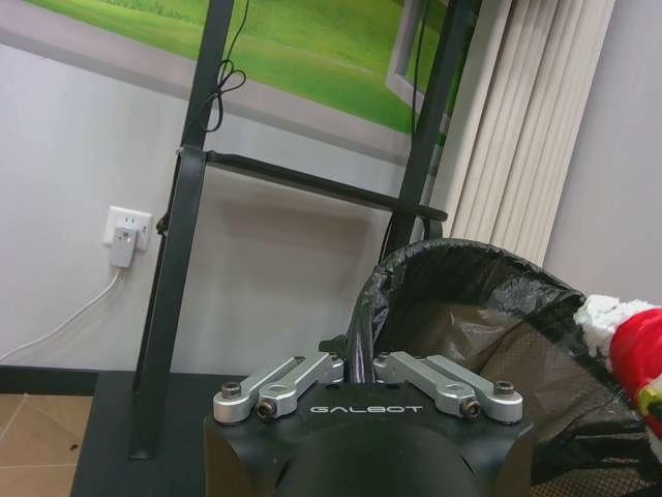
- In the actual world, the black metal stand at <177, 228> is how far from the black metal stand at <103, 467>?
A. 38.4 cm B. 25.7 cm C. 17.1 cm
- A. 38.4 cm
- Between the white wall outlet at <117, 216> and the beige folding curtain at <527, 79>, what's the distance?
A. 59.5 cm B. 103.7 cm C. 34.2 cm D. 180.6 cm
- B. 103.7 cm
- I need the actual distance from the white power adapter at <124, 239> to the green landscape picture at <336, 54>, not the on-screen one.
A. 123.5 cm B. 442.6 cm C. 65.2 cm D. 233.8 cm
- C. 65.2 cm
